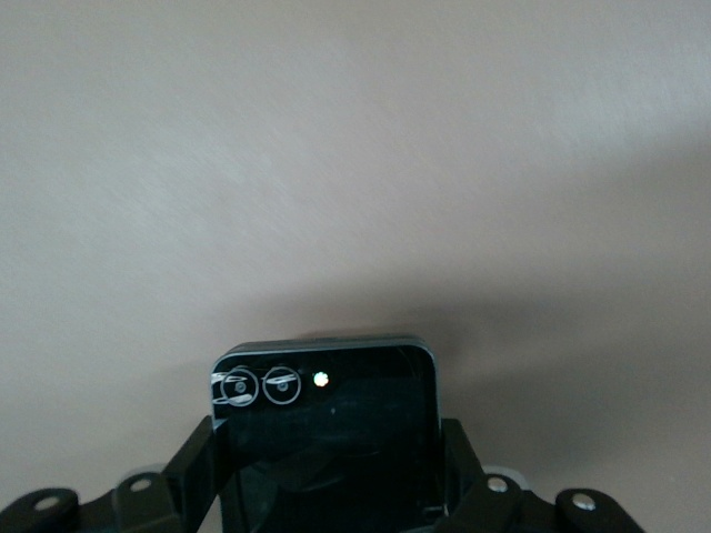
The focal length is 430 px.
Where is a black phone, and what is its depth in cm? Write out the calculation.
Location: (331, 419)
Opposite edges: (228, 440), (439, 432)
Span in the image = sqrt((439 - 228)**2 + (440 - 432)**2) = 211 px
Physical span ~ 6.4 cm
Depth = focal length * physical span / span in the image = 430 * 6.4 / 211 = 13.0 cm
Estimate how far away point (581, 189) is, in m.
0.199
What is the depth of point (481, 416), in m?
0.200
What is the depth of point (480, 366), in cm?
19.9
